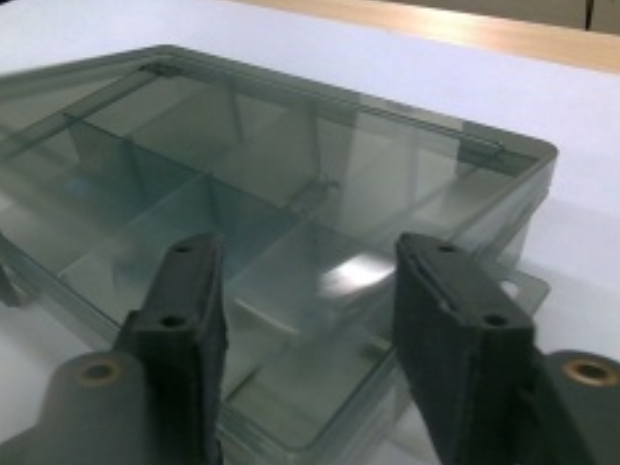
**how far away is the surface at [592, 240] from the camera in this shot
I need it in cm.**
around 22.6 cm

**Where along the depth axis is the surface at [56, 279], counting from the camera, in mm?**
around 172 mm

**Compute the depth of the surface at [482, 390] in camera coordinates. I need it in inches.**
around 2.7 in

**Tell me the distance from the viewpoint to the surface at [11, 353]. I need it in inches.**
around 7.9 in

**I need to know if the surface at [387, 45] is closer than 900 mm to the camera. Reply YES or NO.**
YES

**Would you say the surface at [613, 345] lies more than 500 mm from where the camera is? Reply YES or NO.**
NO

